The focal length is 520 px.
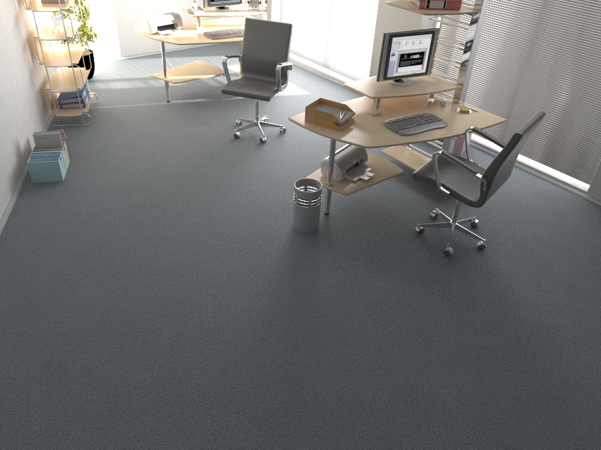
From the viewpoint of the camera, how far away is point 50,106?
528 cm

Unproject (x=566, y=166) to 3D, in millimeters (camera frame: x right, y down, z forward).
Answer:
(2433, -535, 4768)

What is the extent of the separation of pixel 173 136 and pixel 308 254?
2.28 metres

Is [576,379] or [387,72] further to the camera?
[387,72]

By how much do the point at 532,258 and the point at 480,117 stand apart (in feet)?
3.87

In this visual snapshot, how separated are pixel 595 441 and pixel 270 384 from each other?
5.52 feet

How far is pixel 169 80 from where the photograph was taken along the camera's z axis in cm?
575

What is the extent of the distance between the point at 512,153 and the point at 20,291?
3.27m

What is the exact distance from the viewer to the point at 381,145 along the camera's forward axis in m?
3.64

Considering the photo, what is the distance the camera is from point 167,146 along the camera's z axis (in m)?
5.05

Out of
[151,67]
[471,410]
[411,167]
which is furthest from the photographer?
[151,67]

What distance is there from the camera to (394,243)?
155 inches

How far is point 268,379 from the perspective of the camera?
9.34 feet

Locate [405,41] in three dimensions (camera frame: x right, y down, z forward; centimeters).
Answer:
(81, -141, 401)

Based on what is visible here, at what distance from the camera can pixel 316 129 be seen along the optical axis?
3813 mm

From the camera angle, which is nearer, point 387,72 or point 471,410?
point 471,410

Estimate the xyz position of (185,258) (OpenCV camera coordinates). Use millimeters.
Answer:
(-810, 234, 3674)

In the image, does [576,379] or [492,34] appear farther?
[492,34]

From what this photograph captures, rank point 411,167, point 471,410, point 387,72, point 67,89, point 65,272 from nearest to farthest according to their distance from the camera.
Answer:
1. point 471,410
2. point 65,272
3. point 387,72
4. point 411,167
5. point 67,89

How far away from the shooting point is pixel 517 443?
2603 millimetres

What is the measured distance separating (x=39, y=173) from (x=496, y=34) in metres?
4.28

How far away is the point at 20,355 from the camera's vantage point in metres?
2.90

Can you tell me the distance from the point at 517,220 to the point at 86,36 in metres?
5.16
